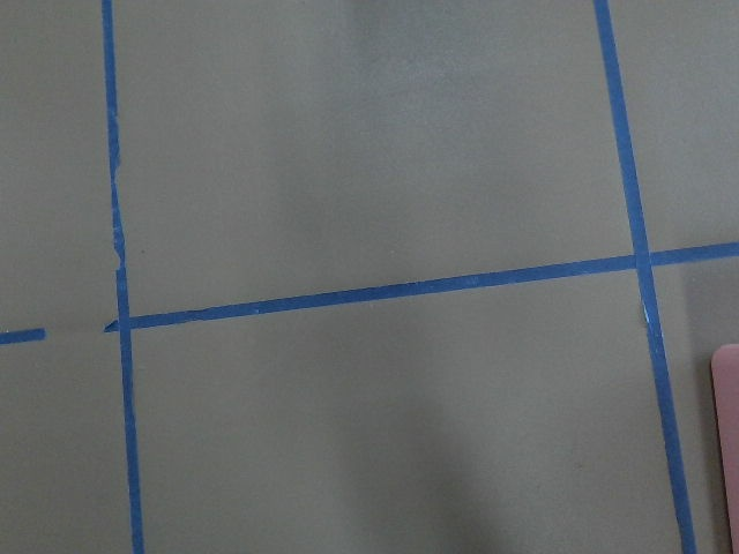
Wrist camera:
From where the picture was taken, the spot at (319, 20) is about four hundred thirty-one millimetres away.
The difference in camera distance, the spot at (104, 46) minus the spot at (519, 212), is sixty-two millimetres.
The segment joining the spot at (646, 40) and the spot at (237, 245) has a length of three hundred forty-five millimetres.
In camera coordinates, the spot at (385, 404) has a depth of three hundred ninety-nine millimetres.
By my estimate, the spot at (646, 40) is three hundred ninety-two millimetres from the camera.
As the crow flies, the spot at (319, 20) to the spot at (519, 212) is two hundred twenty-three millimetres.
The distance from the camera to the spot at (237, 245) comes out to four hundred twenty-seven millimetres.
